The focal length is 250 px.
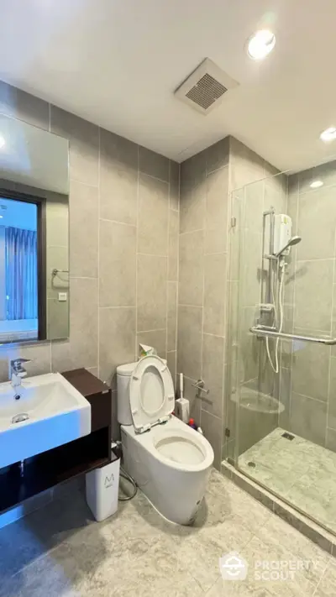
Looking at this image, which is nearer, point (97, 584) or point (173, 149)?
point (97, 584)

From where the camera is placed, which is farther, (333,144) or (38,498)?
(333,144)

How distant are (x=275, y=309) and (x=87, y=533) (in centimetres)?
190

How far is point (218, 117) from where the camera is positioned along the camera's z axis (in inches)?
58.9

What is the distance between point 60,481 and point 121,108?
2045mm

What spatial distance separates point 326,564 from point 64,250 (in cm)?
214

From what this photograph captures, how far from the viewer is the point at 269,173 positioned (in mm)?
2051

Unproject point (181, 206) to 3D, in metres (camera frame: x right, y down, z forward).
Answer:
(0.12, -0.77, 2.06)

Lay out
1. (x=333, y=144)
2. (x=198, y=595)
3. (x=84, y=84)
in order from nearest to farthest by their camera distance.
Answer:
1. (x=198, y=595)
2. (x=84, y=84)
3. (x=333, y=144)

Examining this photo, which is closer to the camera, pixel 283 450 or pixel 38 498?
pixel 38 498

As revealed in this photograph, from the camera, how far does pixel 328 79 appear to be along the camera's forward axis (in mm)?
1212

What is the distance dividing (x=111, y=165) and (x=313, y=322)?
6.27 ft

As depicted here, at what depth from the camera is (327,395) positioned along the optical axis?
1.97 meters

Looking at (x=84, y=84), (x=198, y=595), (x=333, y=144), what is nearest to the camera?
(x=198, y=595)

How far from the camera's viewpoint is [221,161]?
1738mm

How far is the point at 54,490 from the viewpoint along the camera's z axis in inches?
60.6

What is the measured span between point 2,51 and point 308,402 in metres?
2.96

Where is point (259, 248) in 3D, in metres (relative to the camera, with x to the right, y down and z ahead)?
(0.72, -0.39, 1.95)

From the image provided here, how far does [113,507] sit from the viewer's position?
1430mm

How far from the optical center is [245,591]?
108cm

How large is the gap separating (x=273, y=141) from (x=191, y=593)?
101 inches

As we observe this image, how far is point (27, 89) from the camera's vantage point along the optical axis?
132 cm

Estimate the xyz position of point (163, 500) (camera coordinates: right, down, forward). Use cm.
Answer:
(-3, 115, 140)
